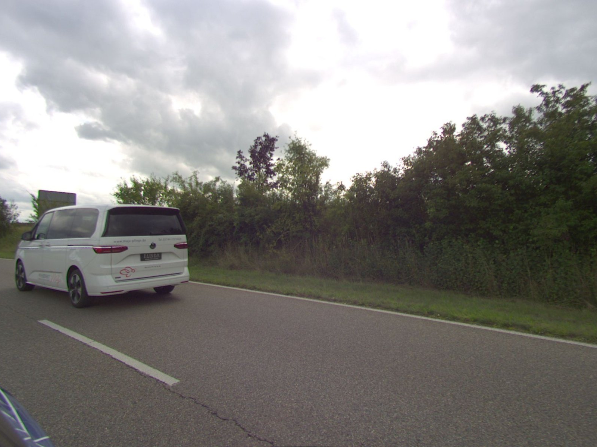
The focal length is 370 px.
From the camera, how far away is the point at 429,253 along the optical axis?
9.86m

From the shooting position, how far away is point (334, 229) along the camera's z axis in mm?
12313

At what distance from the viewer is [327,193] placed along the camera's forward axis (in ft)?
41.6

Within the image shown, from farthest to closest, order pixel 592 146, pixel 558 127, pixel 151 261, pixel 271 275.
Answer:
1. pixel 271 275
2. pixel 558 127
3. pixel 592 146
4. pixel 151 261

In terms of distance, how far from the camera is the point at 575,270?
739 cm

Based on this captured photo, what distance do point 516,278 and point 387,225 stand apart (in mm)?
4922

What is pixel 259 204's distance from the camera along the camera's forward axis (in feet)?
47.0

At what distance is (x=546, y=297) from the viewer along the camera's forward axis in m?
7.14

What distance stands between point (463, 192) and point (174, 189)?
11.7m

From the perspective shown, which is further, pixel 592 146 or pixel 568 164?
pixel 568 164

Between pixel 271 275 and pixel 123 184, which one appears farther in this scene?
pixel 123 184

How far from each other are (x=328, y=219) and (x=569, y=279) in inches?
267

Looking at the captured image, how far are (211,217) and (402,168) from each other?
6.53 m

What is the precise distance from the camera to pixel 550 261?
318 inches

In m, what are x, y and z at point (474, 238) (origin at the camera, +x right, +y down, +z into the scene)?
(4.48, 0.38, 9.40)

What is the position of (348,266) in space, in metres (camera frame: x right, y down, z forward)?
(1.39, 1.17, 10.33)

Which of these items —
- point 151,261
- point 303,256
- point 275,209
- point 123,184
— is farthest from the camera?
point 123,184

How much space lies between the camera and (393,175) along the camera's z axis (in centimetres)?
1064

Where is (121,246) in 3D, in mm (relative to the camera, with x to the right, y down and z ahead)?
(-2722, 336, 5794)

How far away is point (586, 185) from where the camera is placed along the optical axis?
24.6ft

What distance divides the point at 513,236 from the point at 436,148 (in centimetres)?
270

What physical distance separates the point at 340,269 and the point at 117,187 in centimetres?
1262

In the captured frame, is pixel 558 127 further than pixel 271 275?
No
